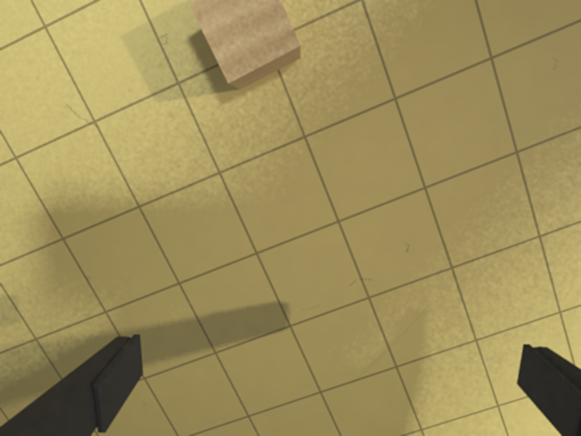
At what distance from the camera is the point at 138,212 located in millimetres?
164

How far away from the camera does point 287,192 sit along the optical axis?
0.525 ft

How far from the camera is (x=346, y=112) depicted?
5.96 inches

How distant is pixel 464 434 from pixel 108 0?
246 mm

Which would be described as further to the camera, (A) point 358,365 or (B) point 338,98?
(A) point 358,365

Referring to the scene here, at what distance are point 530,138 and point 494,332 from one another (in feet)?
0.28

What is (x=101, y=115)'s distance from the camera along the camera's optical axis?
0.506 feet

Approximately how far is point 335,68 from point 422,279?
0.316ft

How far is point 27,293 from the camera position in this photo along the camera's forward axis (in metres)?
0.17

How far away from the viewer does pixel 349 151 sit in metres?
0.15

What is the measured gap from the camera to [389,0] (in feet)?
0.46

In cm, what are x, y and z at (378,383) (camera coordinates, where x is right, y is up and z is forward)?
(4.2, -7.8, 18.2)

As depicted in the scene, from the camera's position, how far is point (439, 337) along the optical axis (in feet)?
0.57

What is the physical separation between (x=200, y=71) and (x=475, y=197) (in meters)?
0.12

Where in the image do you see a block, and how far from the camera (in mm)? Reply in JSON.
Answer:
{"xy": [248, 37], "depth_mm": 121}

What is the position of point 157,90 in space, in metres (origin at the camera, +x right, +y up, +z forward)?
(-0.052, 0.050, 0.151)

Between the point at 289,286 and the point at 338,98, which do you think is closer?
the point at 338,98
